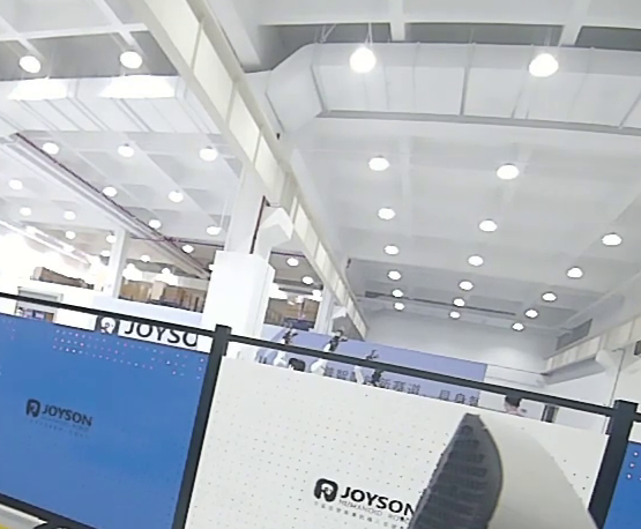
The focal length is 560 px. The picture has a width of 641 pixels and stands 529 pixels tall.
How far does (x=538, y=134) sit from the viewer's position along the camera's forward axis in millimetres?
4954

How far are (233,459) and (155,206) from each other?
4.79 metres

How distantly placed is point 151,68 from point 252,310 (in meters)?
2.07

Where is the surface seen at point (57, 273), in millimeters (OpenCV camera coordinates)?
(-3007, 86, 6018)

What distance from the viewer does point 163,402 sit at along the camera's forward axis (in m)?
2.02

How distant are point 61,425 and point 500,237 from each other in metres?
5.70

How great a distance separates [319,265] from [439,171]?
1550mm

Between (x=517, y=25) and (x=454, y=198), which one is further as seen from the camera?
(x=454, y=198)

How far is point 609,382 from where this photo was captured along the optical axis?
23.799ft

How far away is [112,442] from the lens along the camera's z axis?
201.4 centimetres

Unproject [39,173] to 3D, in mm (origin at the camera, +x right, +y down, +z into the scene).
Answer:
(-3028, -996, 5829)

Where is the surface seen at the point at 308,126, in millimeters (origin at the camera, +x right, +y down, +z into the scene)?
(-143, -1113, 5128)

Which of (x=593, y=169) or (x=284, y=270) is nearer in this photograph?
(x=593, y=169)

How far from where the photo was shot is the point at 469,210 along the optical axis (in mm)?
6302

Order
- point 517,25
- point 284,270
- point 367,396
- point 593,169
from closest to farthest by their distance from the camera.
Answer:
point 367,396 → point 517,25 → point 593,169 → point 284,270

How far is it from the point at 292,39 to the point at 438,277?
142.38 inches

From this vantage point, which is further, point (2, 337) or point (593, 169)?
point (593, 169)

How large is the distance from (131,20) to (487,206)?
386.0 centimetres

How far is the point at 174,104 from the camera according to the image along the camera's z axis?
168.08 inches

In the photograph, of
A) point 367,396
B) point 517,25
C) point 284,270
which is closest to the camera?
point 367,396

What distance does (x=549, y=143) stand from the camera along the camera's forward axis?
16.453 feet

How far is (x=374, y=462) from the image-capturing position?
1881 millimetres

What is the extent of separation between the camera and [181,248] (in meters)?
6.31
